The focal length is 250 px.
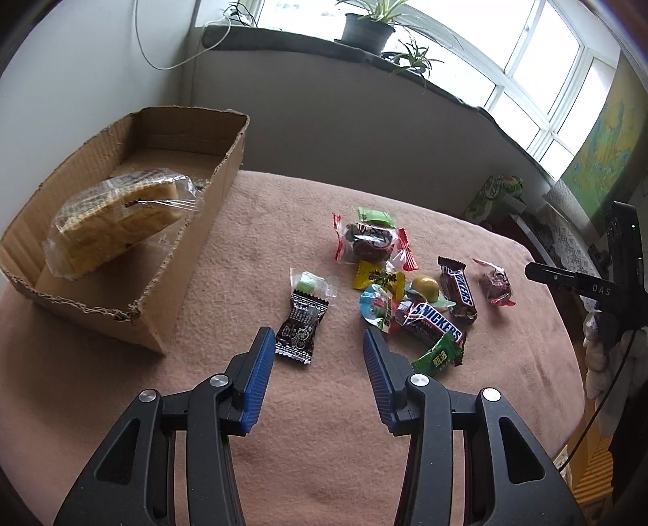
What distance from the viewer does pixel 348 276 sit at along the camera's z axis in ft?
0.729

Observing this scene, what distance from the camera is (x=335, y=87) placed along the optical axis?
53.1 centimetres

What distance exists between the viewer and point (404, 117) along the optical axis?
60.6 cm

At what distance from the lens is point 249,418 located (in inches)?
2.72

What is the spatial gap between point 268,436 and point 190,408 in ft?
0.276

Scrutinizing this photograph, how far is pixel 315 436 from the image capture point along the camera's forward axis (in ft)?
0.427

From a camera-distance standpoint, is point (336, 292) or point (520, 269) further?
point (520, 269)

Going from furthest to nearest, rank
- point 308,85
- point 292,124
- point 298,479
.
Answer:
point 292,124 → point 308,85 → point 298,479

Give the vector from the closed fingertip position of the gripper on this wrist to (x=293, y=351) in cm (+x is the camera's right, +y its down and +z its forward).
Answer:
(-1.7, 2.1, 3.2)

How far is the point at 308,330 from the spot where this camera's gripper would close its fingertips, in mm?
41

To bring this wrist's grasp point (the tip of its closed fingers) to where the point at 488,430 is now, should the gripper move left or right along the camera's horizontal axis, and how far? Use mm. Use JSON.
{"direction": "right", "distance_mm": 50}

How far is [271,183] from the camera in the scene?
10.63 inches

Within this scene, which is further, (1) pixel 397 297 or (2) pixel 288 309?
(1) pixel 397 297

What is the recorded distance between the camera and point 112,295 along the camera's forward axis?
0.453ft

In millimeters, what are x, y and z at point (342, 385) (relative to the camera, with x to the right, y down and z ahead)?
(16, 81, 159)

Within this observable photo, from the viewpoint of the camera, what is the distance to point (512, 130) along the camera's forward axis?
127.4 cm

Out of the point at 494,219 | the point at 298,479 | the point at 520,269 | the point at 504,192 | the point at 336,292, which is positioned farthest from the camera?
the point at 494,219

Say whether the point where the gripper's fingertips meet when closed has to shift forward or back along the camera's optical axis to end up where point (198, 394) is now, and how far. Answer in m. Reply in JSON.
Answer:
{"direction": "back", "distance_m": 0.063}

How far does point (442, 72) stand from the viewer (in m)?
1.022

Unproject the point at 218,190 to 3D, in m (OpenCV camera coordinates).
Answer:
(-0.085, -0.066, 0.190)

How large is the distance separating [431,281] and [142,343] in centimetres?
23.3

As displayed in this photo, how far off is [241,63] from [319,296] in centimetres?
62.9

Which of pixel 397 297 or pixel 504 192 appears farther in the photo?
pixel 504 192

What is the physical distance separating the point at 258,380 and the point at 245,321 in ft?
0.285

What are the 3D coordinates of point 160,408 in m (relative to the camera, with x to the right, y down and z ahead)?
(-0.053, 0.046, 0.060)

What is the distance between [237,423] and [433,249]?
0.292 m

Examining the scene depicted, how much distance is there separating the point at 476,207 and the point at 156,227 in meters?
1.083
